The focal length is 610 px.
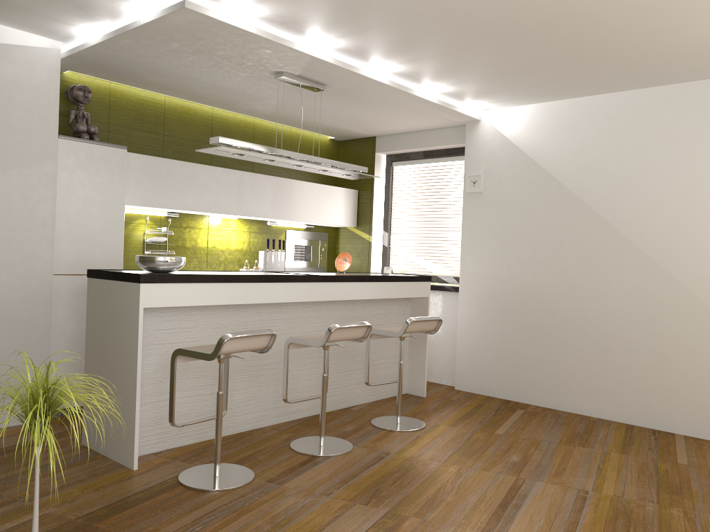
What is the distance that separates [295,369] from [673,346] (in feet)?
9.74

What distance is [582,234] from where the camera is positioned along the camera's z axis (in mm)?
5326

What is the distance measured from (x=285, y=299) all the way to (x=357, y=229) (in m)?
2.93

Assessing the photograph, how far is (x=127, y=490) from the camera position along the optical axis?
10.6 ft

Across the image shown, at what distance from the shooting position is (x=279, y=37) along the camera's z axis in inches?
159

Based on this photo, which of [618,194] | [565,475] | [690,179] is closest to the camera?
[565,475]

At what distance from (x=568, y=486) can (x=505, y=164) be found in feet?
10.4

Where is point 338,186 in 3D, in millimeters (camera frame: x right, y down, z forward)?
(-204, -954, 7389)

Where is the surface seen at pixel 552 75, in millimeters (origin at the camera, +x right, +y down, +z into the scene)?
(1534, -1480, 4764)

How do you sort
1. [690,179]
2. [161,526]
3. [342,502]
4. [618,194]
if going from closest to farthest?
[161,526]
[342,502]
[690,179]
[618,194]

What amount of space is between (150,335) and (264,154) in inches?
59.0

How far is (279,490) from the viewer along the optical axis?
3.33m

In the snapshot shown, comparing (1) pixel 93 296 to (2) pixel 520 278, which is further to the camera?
(2) pixel 520 278

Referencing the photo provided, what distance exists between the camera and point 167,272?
396 cm

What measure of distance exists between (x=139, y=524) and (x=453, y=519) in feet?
4.93

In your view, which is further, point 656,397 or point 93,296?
point 656,397

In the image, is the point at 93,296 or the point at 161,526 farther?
the point at 93,296

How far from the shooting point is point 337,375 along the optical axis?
5.12 m

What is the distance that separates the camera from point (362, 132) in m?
6.82

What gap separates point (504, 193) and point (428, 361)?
1.93 metres

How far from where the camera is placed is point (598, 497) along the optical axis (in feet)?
11.2

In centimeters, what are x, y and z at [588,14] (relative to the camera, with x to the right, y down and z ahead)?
(136, -147, 360)

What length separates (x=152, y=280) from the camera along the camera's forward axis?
11.7ft
